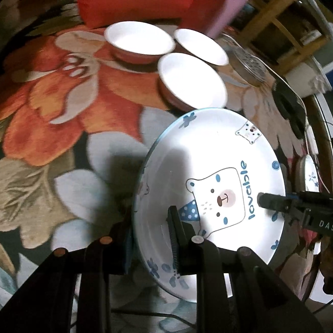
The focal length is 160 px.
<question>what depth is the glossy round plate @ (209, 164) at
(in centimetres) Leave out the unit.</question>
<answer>15.5</answer>
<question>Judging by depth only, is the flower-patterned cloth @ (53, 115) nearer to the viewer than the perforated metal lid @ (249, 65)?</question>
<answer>yes</answer>
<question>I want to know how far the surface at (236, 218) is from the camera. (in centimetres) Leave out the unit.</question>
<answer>15.7</answer>
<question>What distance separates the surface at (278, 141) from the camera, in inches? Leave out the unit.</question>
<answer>13.3</answer>
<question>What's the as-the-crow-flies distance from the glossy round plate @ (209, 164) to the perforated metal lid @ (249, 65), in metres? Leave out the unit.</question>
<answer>0.354</answer>
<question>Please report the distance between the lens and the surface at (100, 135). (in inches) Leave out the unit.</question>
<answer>7.1</answer>
